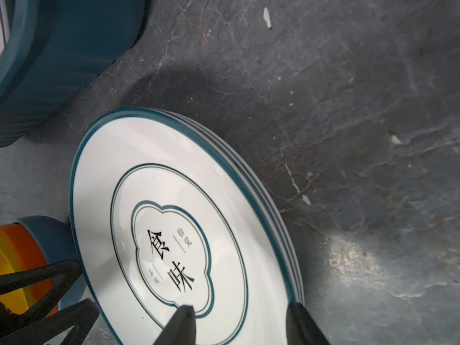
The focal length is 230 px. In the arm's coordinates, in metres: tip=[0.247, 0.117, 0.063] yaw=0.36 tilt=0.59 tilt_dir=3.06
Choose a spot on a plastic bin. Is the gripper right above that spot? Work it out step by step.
Plastic bin: at (64, 47)
Spot straight below the gripper: (262, 281)
Offset right in the picture ≈ -0.108 m
Offset up in the picture ≈ 0.109 m
Picture right, in the arm's axes = (cos(yaw), sin(yaw)) = (cos(0.36), sin(0.36)) = (0.936, 0.352)
Picture up, in the arm's axes = (-sin(yaw), cos(yaw)) = (-0.352, 0.936)
Move = offset right * picture right + offset up * picture up = -0.108 * (0.936, 0.352) + 0.109 * (-0.352, 0.936) = (-0.139, 0.064) m
Goal = tip + move = (0.247, 0.117) + (-0.139, 0.064) = (0.108, 0.181) m
Distance to move = sqrt((-0.139)^2 + 0.064^2) = 0.153 m
Lined up (within 0.02 m)? 0.153 >= 0.02, so no
